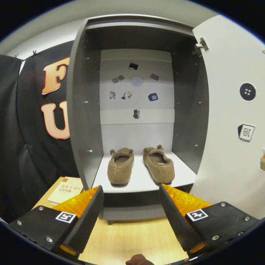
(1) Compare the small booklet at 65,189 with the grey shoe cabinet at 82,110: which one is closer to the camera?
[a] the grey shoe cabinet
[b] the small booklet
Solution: [a]
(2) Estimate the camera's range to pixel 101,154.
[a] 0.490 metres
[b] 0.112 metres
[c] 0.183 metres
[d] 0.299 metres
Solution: [a]
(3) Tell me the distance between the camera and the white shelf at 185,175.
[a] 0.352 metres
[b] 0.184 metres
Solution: [a]
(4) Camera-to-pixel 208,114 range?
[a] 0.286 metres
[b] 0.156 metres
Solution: [a]
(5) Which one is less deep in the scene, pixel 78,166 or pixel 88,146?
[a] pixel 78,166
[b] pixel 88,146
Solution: [a]
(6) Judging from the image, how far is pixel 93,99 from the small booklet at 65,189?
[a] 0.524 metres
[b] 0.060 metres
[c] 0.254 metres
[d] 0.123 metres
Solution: [a]
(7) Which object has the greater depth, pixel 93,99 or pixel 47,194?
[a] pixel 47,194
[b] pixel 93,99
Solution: [a]
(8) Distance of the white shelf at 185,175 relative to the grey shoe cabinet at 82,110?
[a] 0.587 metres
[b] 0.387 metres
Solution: [b]
